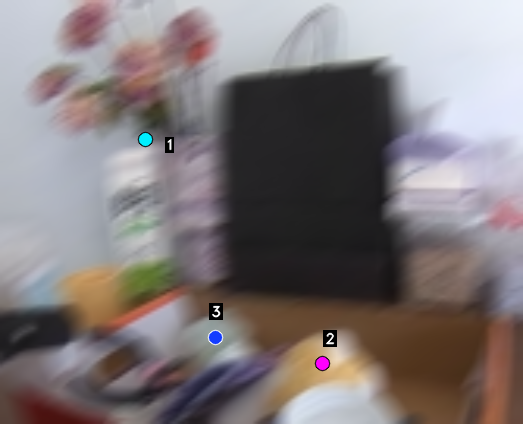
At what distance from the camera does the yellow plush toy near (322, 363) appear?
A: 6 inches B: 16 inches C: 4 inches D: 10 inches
D
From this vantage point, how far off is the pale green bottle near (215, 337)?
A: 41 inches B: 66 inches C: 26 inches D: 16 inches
D
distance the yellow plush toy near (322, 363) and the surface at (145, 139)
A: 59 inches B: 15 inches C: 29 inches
C
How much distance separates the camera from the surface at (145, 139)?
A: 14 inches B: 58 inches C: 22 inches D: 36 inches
D
